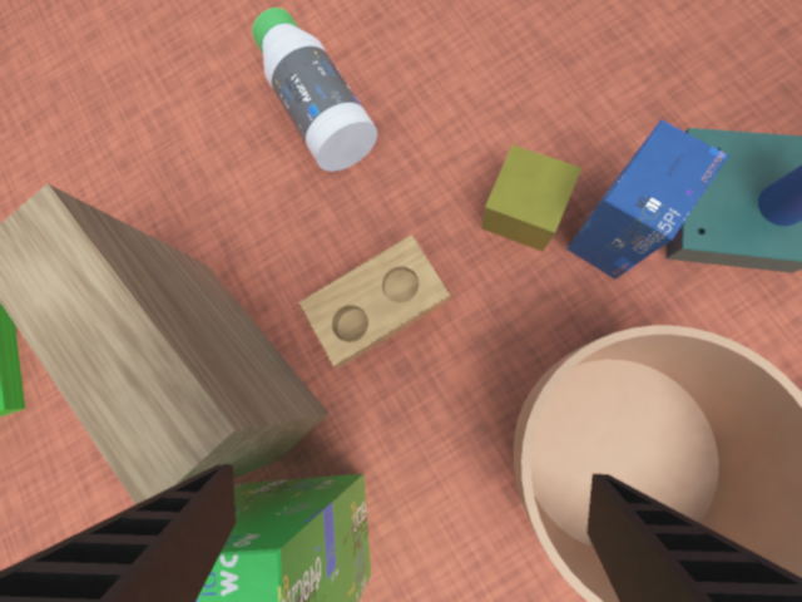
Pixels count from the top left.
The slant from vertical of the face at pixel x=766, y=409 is 2 degrees.
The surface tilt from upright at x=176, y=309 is 0 degrees.
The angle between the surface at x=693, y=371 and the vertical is 7 degrees.
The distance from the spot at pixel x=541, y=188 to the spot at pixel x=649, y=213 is 6.4 centimeters.
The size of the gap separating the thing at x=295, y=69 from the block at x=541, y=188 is 8.3 centimeters.
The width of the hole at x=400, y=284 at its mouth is 2.2 centimeters.
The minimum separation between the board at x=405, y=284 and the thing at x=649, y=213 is 7.7 centimeters.
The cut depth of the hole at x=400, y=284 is 1.0 centimeters.
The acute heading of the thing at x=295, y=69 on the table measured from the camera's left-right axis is 60 degrees.
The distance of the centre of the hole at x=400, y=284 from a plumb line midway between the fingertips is 9.2 centimeters.
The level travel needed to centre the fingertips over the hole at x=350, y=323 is 8.3 centimeters.
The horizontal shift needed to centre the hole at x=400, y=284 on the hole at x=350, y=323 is 3.8 centimeters.
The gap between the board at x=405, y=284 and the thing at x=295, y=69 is 7.0 centimeters.
